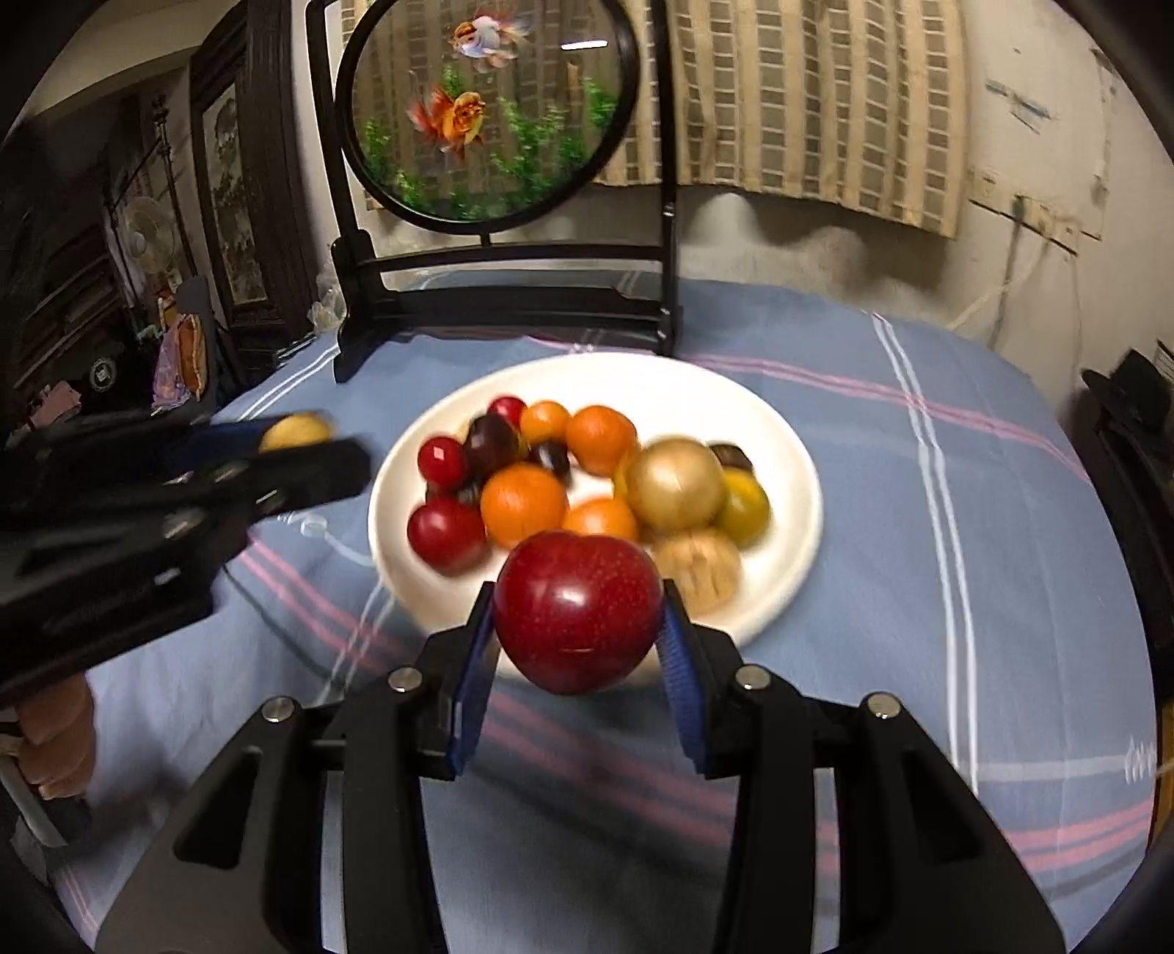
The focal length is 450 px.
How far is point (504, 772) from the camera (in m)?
0.16
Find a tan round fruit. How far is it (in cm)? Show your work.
Pixel: (674, 478)
Endpoints: (626, 494), (722, 474)
Size in pixels = √((722 - 626)² + (494 - 474)²) = 98 px
Physical size ≈ 4.5 cm
Depth = focal length × physical size / size in pixels = 450 × 4.5 / 98 = 20.7 cm
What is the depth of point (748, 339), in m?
0.39
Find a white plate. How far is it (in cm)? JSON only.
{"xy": [666, 395], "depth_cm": 31.6}
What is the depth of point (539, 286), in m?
0.39
